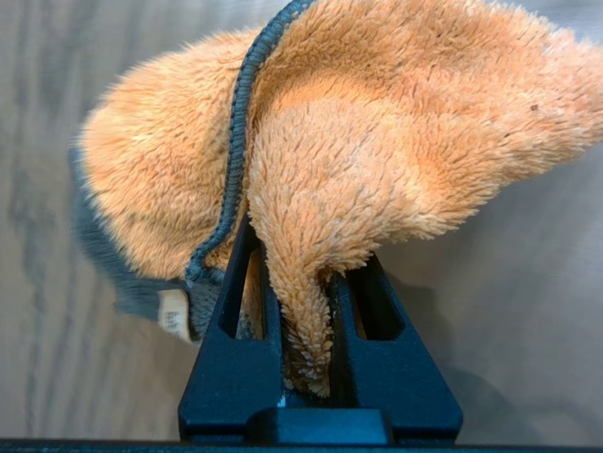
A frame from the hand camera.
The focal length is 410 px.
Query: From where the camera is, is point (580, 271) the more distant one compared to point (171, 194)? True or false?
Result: true
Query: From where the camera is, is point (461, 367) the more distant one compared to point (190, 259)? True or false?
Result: true
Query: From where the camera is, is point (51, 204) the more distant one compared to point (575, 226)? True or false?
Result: true
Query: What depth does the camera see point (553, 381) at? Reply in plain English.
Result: Maybe 15.0 centimeters.
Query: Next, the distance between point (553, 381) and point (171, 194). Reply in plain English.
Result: 14.6 centimeters
